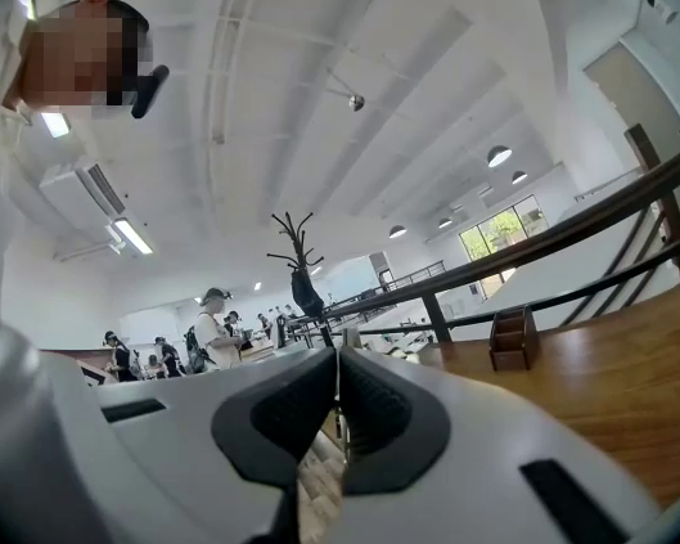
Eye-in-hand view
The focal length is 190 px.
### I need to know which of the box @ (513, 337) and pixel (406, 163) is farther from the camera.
Pixel (406, 163), by depth.

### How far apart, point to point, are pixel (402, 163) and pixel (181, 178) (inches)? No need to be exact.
That's roughly 192 inches.

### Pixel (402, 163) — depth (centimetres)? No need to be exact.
Around 442 centimetres.

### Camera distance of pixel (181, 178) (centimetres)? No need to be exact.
About 256 centimetres from the camera.

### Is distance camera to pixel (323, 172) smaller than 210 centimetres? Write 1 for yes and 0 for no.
0

